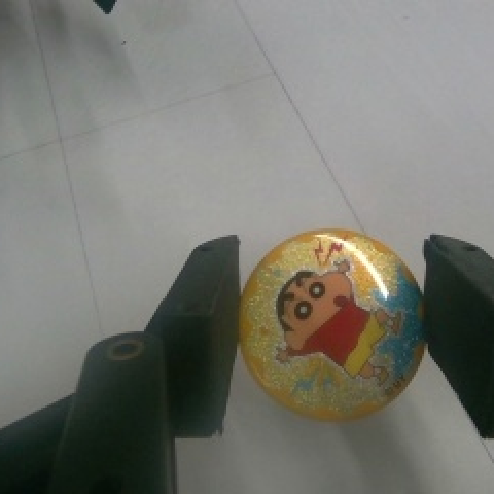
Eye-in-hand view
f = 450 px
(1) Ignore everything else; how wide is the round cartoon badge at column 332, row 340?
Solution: Approximately 35 millimetres.
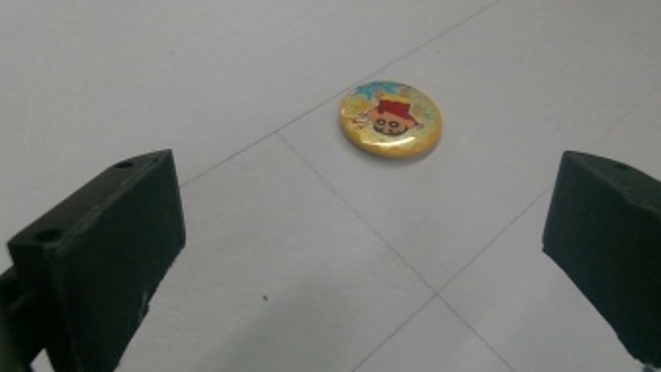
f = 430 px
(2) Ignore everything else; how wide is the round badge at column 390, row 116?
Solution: Approximately 43 millimetres.
